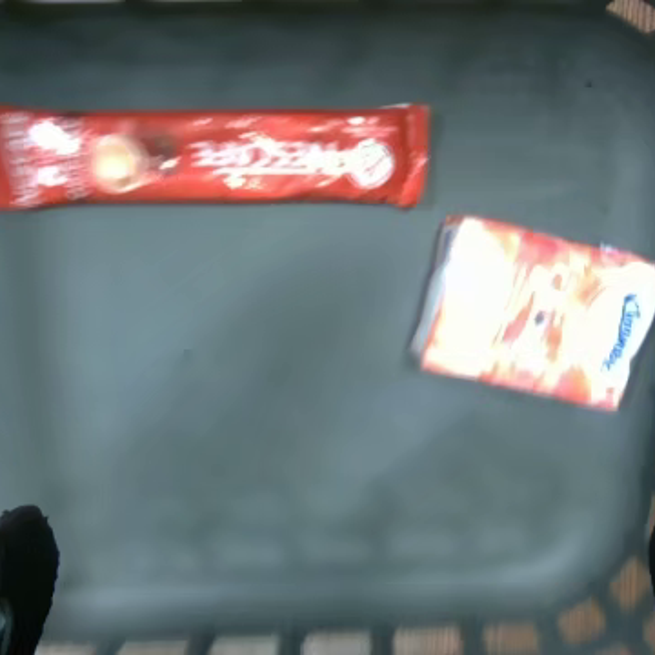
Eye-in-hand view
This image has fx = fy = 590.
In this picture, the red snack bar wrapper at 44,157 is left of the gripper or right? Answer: Left
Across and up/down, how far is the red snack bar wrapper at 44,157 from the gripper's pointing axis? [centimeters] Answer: 10.8 cm left, 3.6 cm up
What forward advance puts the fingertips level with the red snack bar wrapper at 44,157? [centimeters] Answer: About 13.6 cm
